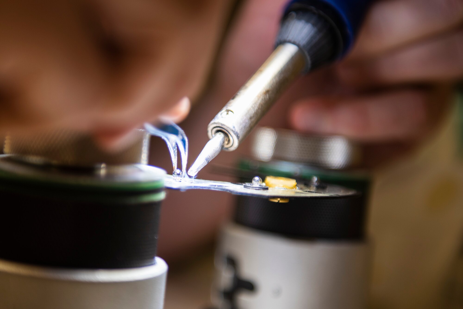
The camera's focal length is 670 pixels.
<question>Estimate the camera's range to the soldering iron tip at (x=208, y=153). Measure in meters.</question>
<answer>~0.147 m</answer>
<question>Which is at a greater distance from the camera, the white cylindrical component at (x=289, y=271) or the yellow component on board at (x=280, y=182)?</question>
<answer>The white cylindrical component</answer>
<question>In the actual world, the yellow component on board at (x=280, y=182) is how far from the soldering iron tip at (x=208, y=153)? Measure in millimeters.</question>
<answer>~22 mm</answer>
